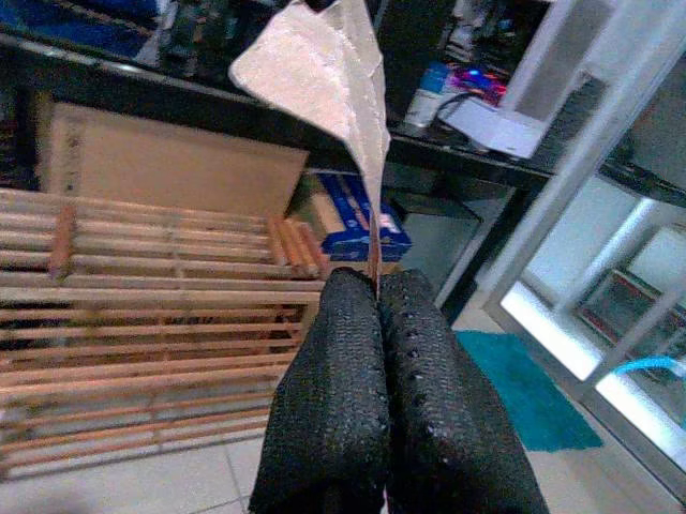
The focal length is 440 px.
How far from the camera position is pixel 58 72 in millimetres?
617

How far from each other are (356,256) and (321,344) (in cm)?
96.5

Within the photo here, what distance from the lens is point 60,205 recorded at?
68.3 cm

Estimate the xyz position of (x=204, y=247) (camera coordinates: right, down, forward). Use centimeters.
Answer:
(-23.3, -0.4, 72.5)

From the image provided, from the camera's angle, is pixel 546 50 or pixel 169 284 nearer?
pixel 169 284

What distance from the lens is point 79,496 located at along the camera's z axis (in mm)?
766

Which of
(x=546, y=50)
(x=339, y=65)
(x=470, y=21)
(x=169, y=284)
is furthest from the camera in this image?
(x=470, y=21)

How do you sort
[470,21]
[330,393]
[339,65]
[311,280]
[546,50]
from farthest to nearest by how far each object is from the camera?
1. [470,21]
2. [546,50]
3. [311,280]
4. [339,65]
5. [330,393]

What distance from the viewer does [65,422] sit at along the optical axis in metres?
0.823

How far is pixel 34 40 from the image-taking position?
597 millimetres

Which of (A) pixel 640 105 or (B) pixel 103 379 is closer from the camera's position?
(B) pixel 103 379

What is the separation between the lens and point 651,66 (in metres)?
1.259

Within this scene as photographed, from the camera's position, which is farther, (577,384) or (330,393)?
(577,384)

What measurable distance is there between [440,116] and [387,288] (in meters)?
1.224

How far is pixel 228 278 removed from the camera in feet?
2.412

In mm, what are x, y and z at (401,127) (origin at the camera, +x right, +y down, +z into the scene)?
(137, -287, 1011)

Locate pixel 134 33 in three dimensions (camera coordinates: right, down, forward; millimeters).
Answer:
(-412, -427, 847)

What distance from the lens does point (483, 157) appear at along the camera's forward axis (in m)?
1.141

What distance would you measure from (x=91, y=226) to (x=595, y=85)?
1.355 m

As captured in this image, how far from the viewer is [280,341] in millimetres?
870

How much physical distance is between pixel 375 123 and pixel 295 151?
2.647 feet

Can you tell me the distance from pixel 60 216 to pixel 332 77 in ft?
2.181

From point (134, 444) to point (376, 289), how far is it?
0.931 meters
